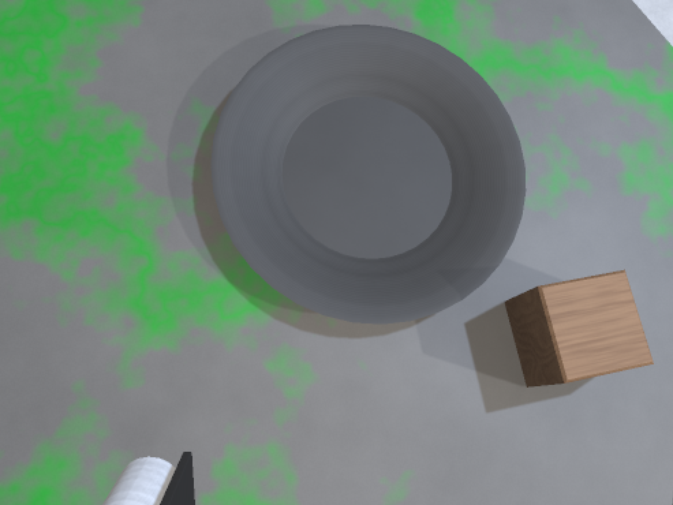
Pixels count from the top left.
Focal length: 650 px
- the plate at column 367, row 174 gripper-relative location (cm; count right and down and forward as positive): (-0.2, -3.8, +22.6)
- the surface at column 268, row 306 vs the surface at column 159, row 189 closer to fingers: surface at column 268, row 306
- the surface at column 365, row 59 alignment move from the tool axis (cm; positive means right and down): (-0.3, -9.7)
- fingertip-to-block distance (cm): 18.7
- axial distance tip to the surface at column 365, row 59 (cm): 24.6
